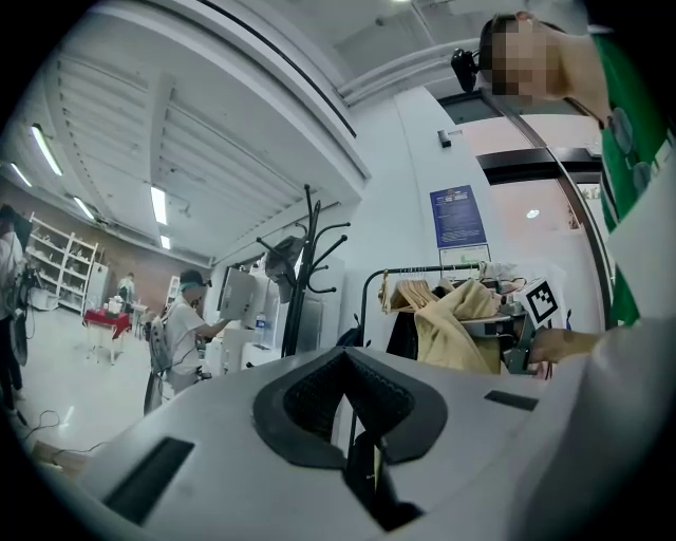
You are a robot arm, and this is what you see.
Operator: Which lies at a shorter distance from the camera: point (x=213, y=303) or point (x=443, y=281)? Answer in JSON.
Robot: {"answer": "point (x=443, y=281)"}
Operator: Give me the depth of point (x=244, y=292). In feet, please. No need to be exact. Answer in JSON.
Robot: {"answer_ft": 4}
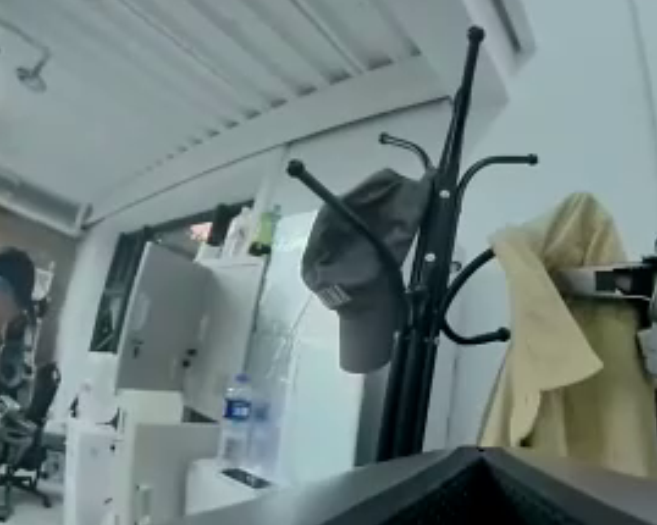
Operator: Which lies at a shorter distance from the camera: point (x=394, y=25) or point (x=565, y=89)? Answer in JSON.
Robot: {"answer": "point (x=565, y=89)"}
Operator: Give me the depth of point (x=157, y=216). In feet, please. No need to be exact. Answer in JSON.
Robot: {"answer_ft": 13}
